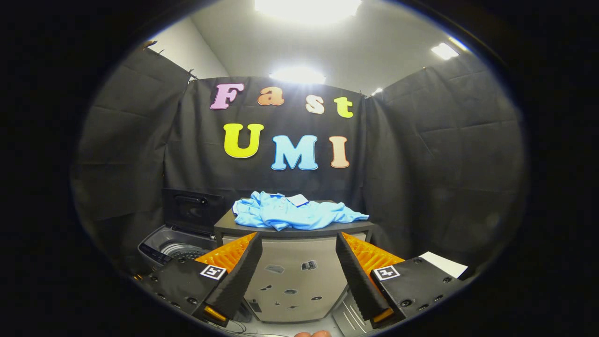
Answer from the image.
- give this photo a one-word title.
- laundry
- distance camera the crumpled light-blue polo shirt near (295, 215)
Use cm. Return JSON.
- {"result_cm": 34.1}
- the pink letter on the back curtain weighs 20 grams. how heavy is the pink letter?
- 20 grams
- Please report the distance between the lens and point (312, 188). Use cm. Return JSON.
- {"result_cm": 119.3}
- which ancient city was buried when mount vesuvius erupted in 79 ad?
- pompeii
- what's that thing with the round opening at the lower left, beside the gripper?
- looks like a small washing machine
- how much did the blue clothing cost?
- there's no way to tell its price from the photo.
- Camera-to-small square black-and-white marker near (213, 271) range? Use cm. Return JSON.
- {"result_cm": 5.9}
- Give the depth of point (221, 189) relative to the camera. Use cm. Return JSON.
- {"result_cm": 104.1}
